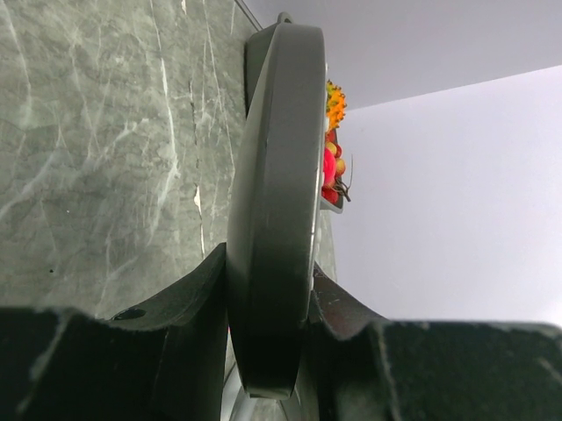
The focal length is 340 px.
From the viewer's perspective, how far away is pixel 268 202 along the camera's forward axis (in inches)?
2.68

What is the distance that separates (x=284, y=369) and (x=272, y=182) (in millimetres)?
43

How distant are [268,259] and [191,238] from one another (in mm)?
246

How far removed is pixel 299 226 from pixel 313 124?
0.022 metres

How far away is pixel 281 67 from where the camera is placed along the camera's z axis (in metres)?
0.077

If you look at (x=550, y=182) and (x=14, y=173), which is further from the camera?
(x=550, y=182)

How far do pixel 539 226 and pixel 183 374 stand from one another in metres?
0.929

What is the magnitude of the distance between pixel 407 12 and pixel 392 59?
144 mm

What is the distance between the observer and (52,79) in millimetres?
193

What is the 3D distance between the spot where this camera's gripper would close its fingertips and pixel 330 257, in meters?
0.703

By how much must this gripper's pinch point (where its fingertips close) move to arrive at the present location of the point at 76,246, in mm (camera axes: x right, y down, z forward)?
(-110, 1, 46)

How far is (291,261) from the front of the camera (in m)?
0.069

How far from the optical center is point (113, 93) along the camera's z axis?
0.776 ft

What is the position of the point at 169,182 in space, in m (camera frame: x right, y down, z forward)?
(-0.091, -0.025, 0.284)

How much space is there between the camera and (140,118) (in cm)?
25.9

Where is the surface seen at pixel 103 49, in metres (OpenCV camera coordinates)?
(-0.121, -0.112, 0.232)

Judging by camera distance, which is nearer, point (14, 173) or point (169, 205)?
point (14, 173)

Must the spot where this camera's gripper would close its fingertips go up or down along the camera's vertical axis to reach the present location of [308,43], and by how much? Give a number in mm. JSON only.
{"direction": "up", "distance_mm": 59}

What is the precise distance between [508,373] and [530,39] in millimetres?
876

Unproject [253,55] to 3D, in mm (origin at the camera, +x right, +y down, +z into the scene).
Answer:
(-36, -211, 460)

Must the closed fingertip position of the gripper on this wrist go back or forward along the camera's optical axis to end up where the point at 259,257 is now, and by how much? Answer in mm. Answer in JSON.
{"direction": "back", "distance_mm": 81}

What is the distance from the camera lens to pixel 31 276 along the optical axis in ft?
0.554

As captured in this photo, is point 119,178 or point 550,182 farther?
point 550,182

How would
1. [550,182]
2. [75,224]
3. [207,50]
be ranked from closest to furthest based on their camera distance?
[75,224] → [207,50] → [550,182]

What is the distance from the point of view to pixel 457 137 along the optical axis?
83.5 centimetres

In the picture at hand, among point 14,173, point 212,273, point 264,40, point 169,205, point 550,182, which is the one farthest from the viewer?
point 550,182

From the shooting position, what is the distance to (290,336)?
7.3 cm
